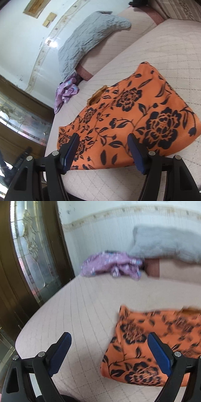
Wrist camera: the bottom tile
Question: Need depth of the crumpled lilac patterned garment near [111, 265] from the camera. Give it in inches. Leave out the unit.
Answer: 24.0

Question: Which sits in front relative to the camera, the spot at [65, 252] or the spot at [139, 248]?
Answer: spot at [139, 248]

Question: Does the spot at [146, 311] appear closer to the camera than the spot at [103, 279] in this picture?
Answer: yes

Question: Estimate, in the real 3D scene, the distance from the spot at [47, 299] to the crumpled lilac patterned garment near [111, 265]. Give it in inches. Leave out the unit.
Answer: 28.0

